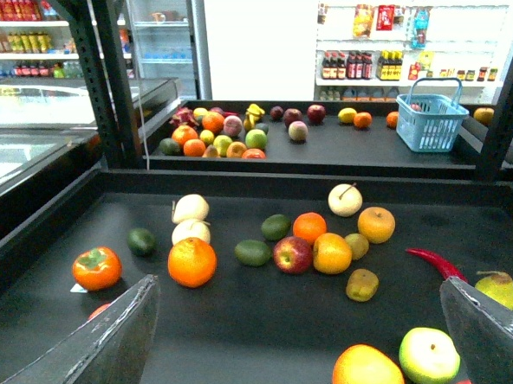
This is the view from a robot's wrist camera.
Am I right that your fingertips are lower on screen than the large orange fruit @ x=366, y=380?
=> No
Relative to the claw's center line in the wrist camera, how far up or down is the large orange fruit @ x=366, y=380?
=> Down 34.9 centimeters
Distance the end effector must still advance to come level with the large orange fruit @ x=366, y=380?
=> 20.3 centimeters
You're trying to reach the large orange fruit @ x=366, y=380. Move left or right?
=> Right
